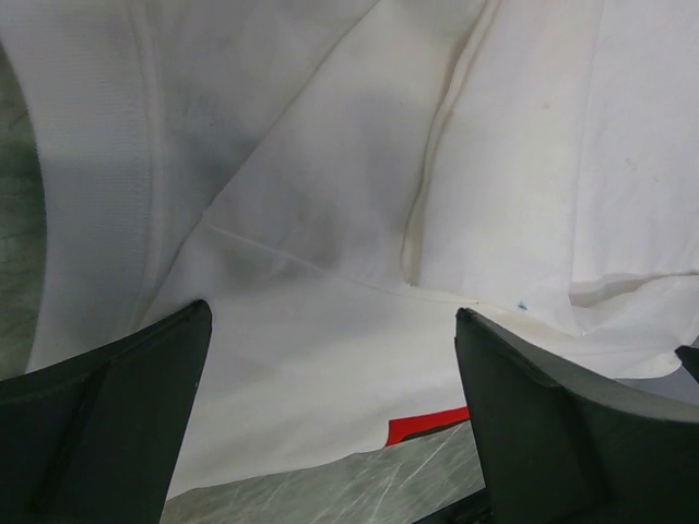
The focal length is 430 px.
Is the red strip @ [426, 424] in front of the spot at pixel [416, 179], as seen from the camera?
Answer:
No
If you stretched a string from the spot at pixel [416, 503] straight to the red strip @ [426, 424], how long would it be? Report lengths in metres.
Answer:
0.207 metres
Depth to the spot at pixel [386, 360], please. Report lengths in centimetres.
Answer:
23.3 centimetres
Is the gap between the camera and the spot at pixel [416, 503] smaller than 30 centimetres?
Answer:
No
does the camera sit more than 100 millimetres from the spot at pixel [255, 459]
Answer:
Yes
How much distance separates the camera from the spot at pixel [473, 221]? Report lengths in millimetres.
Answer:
201 millimetres
